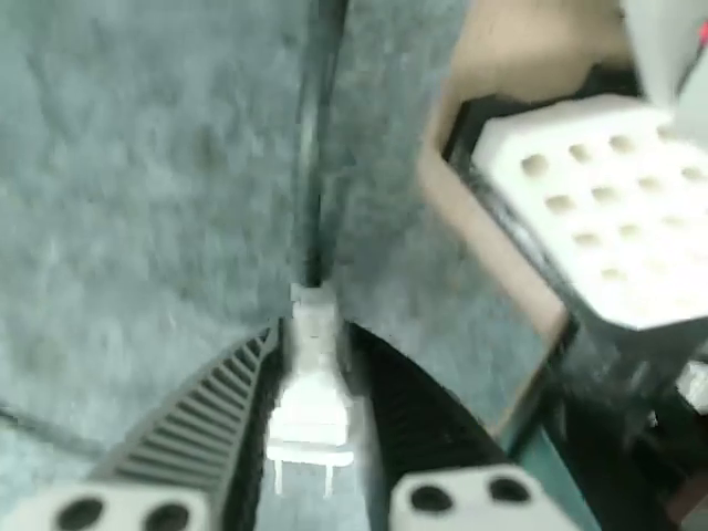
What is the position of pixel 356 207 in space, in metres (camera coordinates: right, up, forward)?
(0.001, 0.015, 0.124)

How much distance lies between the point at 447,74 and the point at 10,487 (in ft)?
0.58

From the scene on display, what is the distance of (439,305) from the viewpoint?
0.442ft

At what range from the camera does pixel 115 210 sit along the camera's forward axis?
124 millimetres

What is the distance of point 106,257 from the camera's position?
0.421 ft

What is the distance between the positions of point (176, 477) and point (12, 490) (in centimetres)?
11.8

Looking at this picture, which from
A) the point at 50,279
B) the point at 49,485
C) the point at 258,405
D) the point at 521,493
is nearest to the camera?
the point at 521,493

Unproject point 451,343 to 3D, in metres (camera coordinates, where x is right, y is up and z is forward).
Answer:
(0.027, -0.021, 0.139)

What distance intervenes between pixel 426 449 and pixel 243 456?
0.03 meters

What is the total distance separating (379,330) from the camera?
13.8 cm

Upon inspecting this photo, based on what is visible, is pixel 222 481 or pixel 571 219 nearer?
pixel 222 481

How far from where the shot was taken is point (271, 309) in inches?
5.27

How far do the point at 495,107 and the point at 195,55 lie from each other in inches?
2.68

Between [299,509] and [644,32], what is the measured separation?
15.6cm

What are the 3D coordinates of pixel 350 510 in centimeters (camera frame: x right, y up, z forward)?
(-0.1, -7.8, 16.0)

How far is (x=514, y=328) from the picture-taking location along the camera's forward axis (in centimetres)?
13.8

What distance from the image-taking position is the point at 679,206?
109mm

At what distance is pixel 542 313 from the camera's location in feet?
0.45

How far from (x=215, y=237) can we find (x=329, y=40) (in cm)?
5.4

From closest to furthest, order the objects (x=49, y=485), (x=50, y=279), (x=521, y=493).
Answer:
(x=521, y=493)
(x=50, y=279)
(x=49, y=485)

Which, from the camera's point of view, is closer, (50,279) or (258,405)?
(258,405)

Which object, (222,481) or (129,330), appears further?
(129,330)

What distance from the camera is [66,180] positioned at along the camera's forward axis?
0.397 ft
